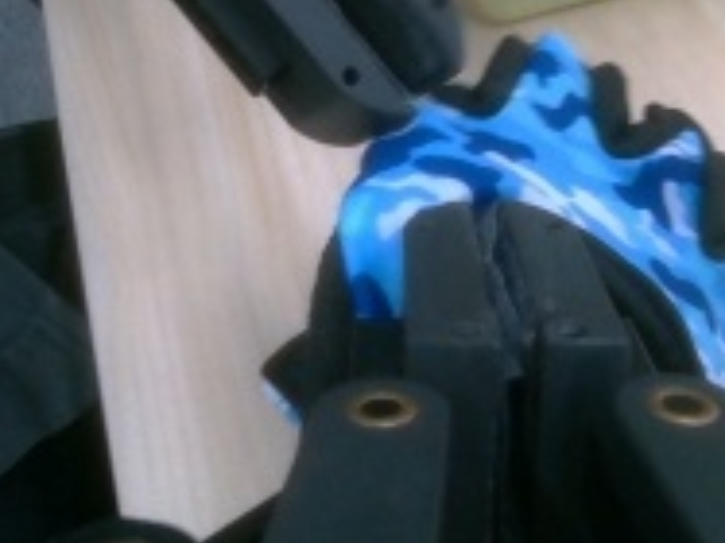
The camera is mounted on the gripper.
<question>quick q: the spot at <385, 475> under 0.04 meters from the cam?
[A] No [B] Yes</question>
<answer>[A]</answer>
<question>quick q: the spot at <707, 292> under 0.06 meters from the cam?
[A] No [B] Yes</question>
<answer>[A]</answer>
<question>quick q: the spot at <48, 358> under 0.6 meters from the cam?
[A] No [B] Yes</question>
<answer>[B]</answer>
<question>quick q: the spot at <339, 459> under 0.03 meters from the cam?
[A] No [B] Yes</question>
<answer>[A]</answer>
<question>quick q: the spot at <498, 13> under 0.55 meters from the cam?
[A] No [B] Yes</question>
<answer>[B]</answer>
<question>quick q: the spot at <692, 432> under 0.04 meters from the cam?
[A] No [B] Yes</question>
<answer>[A]</answer>
